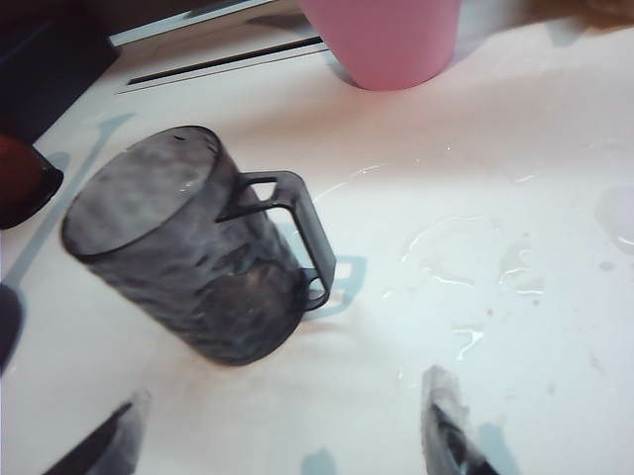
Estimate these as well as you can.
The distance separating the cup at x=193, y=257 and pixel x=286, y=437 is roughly 8.8 cm.
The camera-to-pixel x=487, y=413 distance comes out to 17.0 cm.
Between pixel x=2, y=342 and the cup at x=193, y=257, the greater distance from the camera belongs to pixel x=2, y=342.
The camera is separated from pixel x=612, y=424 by 15.2 cm.
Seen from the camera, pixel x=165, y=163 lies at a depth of 21.4 cm.
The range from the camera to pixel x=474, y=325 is 19.5 cm.
